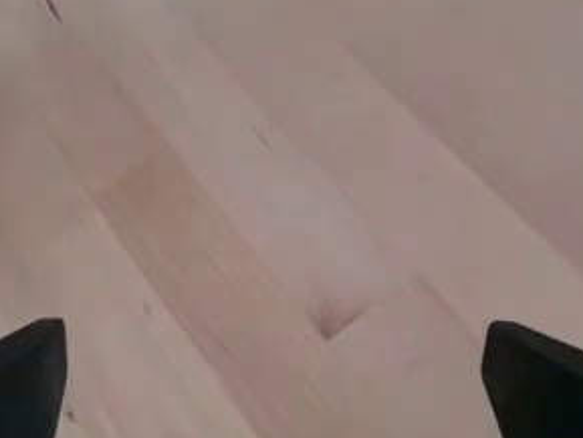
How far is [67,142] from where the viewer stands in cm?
33.8

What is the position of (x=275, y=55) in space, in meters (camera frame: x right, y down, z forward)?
(-0.009, -0.081, 0.332)

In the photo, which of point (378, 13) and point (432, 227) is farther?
point (378, 13)

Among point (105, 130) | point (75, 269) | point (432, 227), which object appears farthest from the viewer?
point (105, 130)

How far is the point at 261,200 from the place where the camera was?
30.6 cm

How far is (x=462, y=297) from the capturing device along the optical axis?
0.274 meters

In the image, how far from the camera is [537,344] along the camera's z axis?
0.323 ft

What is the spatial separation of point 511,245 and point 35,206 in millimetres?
228

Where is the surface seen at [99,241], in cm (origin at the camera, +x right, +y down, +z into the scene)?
(-9.5, 1.1, 31.4)

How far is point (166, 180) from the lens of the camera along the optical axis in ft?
1.045

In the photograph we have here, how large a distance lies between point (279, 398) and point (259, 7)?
19.9 cm

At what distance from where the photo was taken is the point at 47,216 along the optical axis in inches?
12.78

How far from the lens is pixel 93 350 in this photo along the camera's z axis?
29.5 centimetres

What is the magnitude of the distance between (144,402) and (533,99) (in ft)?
0.707

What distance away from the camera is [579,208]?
0.279 m

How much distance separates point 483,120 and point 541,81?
3.0 cm

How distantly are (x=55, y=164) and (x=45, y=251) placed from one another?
0.048 meters

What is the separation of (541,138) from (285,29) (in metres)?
0.133

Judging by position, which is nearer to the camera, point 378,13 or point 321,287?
point 321,287

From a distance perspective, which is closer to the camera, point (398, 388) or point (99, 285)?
point (398, 388)

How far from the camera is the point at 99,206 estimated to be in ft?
1.051

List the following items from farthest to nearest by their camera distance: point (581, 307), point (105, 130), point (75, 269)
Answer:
1. point (105, 130)
2. point (75, 269)
3. point (581, 307)

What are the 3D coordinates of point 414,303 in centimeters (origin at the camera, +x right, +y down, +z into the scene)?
(5.0, 3.5, 27.7)
